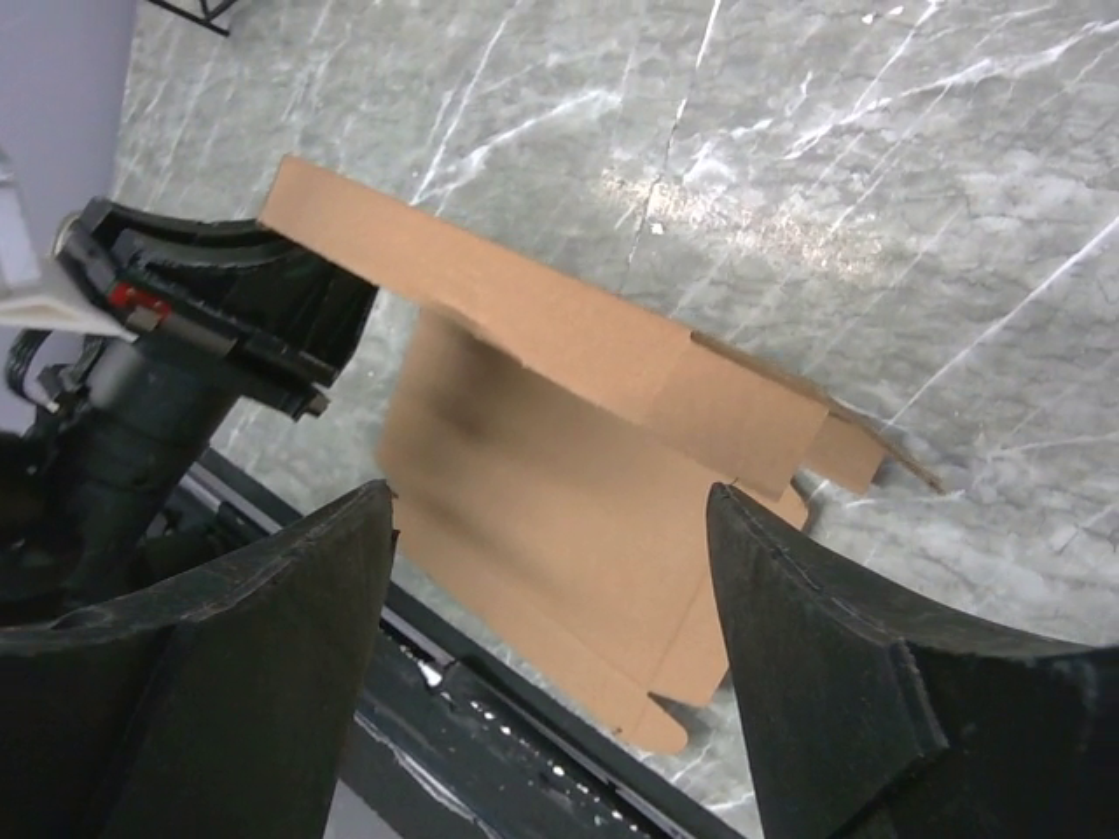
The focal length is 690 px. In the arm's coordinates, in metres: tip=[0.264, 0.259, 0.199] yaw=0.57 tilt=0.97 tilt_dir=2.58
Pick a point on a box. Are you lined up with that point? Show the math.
Box: pixel (565, 423)
Where the gripper would land if lowered straight down: (786, 445)
Error right in the image ≈ -0.114 m
Error up in the image ≈ 0.007 m
Image right, in the arm's axes = (cos(yaw), sin(yaw)) = (cos(0.57), sin(0.57)) = (0.842, 0.540)
Image up, in the arm's axes = (-sin(yaw), cos(yaw)) = (-0.540, 0.842)
Move = error right × image right + error up × image up = -0.114 × (0.842, 0.540) + 0.007 × (-0.540, 0.842) = (-0.100, -0.056) m
Goal = tip + move = (0.264, 0.259) + (-0.100, -0.056) = (0.164, 0.203) m
Distance to move = √((-0.100)² + (-0.056)²) = 0.115 m
Lined up (within 0.02 m)? 0.115 ≥ 0.02, so no
